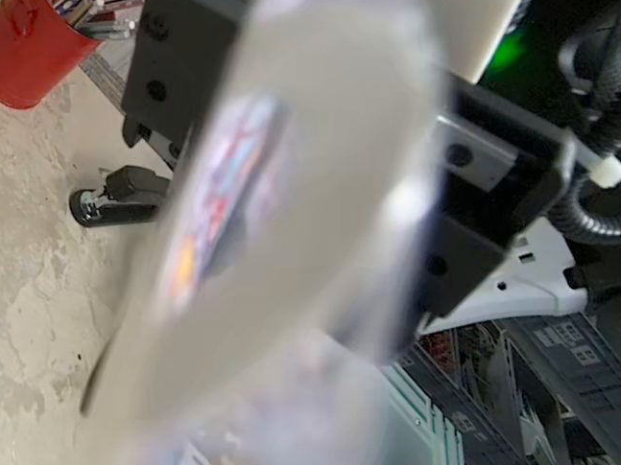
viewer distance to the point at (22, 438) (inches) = 18
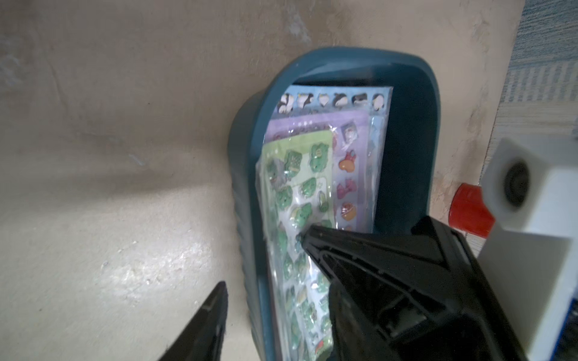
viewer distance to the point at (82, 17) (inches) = 4
